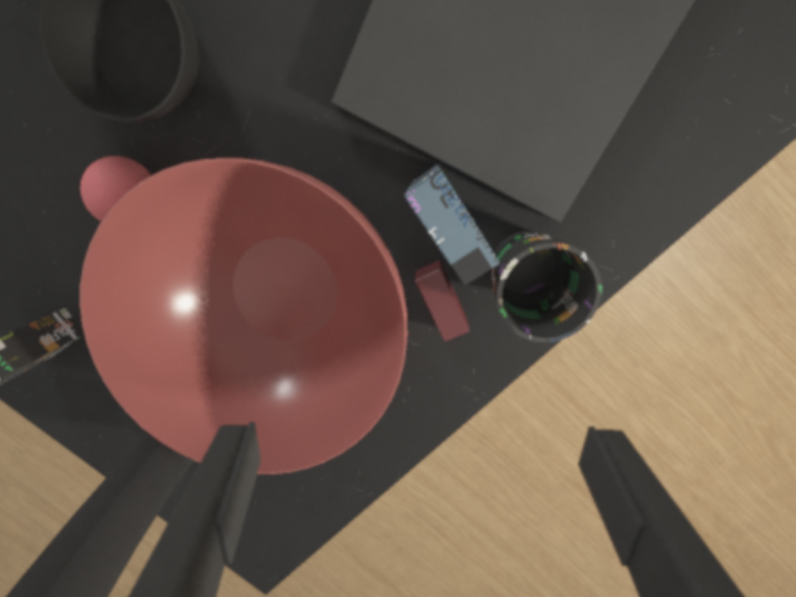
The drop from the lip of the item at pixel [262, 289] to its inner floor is 11.6 cm.
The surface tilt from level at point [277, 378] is 43°.
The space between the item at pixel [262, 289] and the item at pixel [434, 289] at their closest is 2.5 cm.
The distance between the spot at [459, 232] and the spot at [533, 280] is 15.6 cm.
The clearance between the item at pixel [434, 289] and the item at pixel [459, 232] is 1.6 cm.
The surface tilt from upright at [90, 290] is 1°.
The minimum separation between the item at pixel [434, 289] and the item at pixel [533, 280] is 3.3 cm.
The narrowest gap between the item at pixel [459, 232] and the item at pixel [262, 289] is 3.2 cm.
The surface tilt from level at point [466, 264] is 0°.
